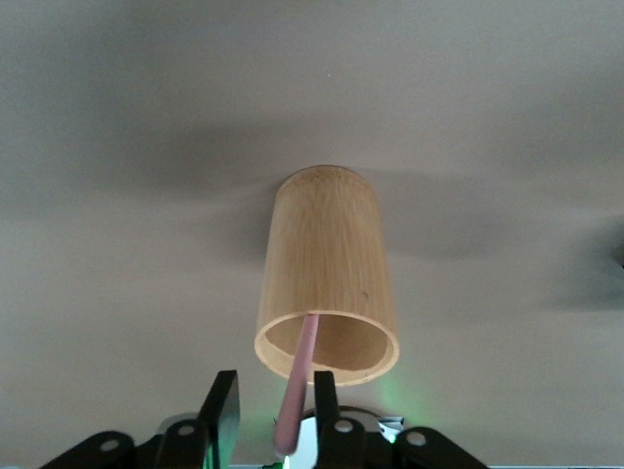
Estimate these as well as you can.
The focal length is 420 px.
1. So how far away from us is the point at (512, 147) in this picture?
Looks like 28.4 cm.
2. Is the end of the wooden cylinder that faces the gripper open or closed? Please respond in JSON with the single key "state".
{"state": "open"}
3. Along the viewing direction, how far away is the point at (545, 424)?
The camera is 58.6 cm from the point at (545, 424).
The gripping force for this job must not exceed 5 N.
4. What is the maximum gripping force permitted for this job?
The maximum permitted gripping force is 5 N.
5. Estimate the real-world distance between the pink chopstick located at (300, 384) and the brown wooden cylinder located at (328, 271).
It's about 7.4 cm.
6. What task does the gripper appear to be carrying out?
The gripper appears to be inserting a pink stick into a wooden cylinder or removing it from one.
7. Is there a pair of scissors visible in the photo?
No, there is no pair of scissors visible in the photo.
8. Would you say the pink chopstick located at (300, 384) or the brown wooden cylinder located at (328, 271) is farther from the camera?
The brown wooden cylinder, I'd say.
